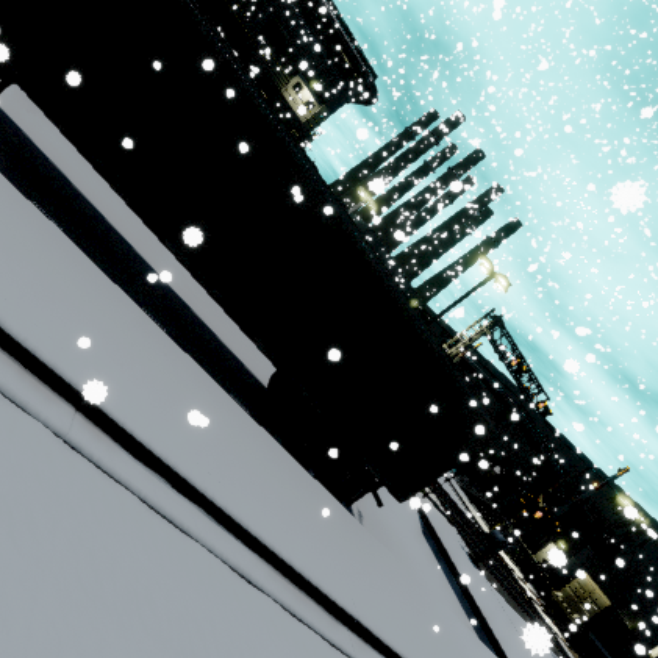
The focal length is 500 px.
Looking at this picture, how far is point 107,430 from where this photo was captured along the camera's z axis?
503cm

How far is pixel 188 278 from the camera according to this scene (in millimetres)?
12930

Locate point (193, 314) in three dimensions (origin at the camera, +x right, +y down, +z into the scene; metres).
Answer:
(-3.23, -0.36, 11.48)

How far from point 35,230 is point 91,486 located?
345 centimetres

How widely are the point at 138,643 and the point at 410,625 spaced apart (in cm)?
666

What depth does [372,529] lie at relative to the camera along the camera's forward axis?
13440 millimetres

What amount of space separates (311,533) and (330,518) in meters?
1.37

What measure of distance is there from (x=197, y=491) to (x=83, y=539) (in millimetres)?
1717

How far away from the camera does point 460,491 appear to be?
47.6 meters

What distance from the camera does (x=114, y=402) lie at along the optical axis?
16.7 ft

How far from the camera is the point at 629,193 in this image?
2.58 meters

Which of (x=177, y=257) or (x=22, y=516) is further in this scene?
(x=177, y=257)

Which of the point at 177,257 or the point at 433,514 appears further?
the point at 433,514

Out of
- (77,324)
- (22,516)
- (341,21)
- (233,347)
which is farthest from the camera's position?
(341,21)

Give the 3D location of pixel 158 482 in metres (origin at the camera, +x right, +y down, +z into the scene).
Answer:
(-1.84, 1.61, 5.34)

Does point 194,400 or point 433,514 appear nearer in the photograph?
point 194,400

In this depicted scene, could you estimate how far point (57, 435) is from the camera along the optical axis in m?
4.45

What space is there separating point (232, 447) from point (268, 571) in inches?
65.8

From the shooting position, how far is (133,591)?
419 centimetres

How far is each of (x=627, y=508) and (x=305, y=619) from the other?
14.6 ft

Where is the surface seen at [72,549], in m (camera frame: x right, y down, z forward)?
(-2.00, 1.69, 3.87)

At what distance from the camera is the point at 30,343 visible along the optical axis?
442 centimetres

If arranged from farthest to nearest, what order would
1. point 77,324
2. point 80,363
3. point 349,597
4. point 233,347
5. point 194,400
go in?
point 233,347 → point 349,597 → point 194,400 → point 77,324 → point 80,363
